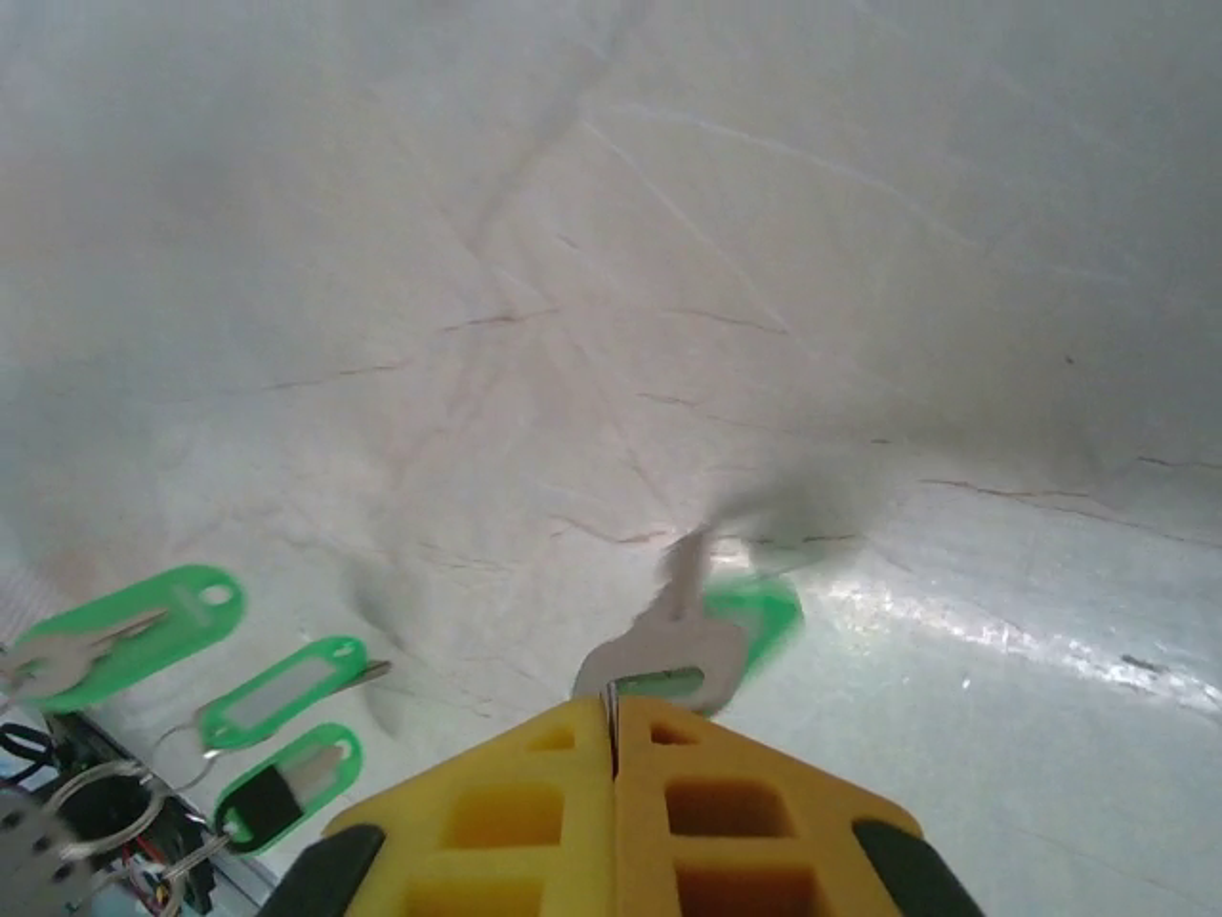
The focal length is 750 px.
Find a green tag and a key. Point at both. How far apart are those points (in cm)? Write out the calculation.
Green tag: at (243, 717), depth ≈ 19.0 cm
Key: at (48, 663), depth ≈ 15.1 cm
Difference in the image plane ≈ 3.2 cm
Depth difference = 19.0 - 15.1 = 3.9 cm
Distance = √(difference in the image plane² + depth difference²) = √(3.2² + 3.9²) = 5.0 cm
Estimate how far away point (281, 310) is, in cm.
20.9
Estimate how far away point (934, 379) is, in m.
0.112
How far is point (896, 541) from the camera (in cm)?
12.3
